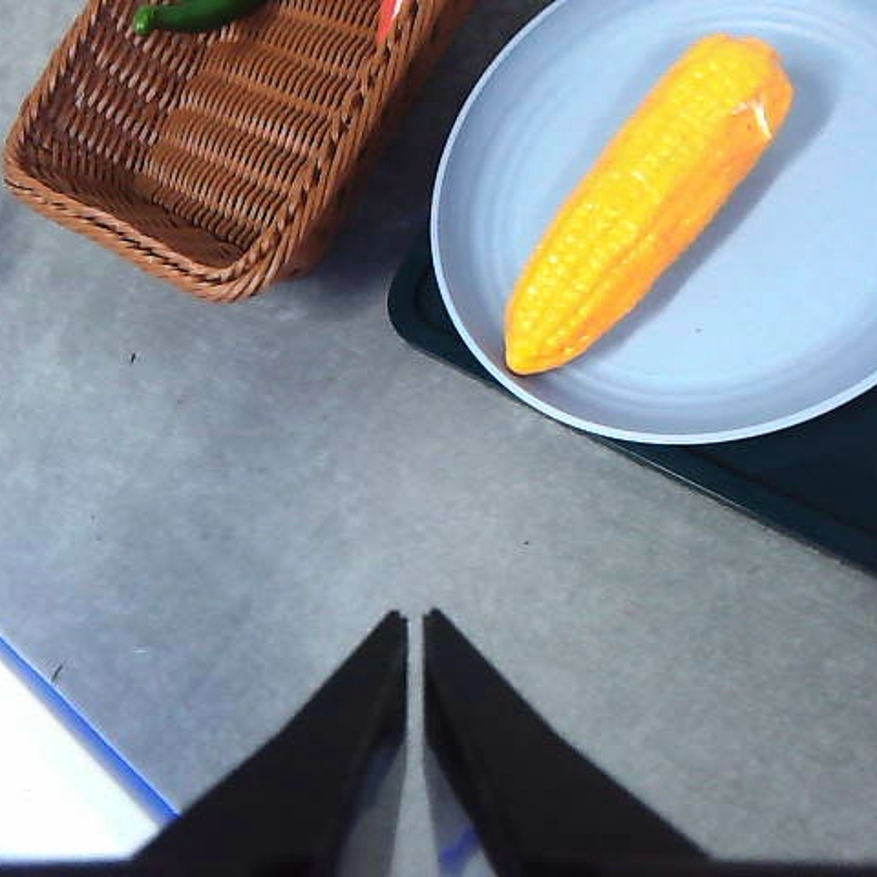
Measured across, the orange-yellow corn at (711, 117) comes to 1.7 inches.
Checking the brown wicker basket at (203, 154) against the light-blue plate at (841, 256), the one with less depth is the light-blue plate.
